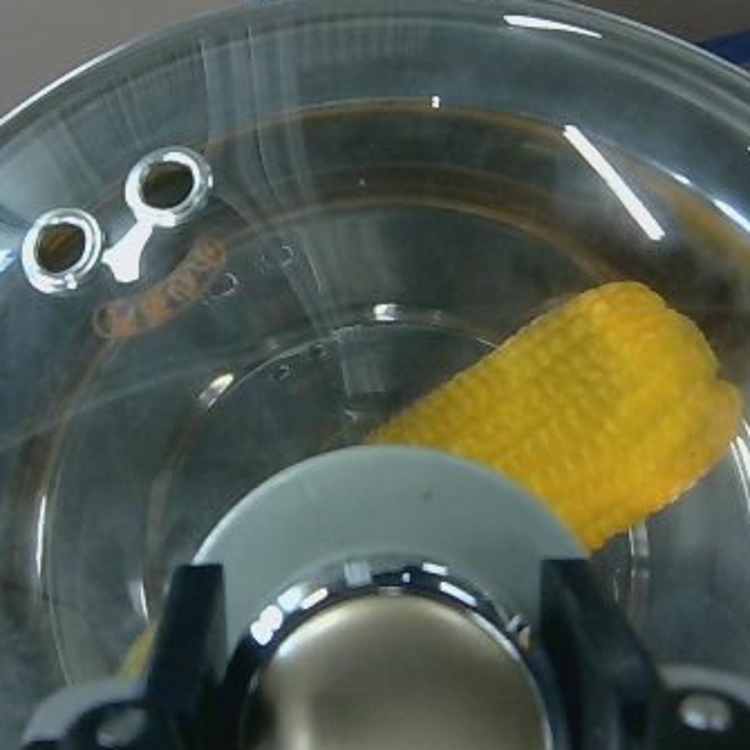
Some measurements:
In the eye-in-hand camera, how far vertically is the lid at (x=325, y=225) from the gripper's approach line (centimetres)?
up by 5.3 centimetres
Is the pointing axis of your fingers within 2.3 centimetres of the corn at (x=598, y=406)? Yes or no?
no
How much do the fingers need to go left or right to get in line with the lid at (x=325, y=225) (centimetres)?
left by 0.7 centimetres
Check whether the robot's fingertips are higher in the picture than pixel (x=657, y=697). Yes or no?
yes
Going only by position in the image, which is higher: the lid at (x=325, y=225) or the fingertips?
the lid at (x=325, y=225)
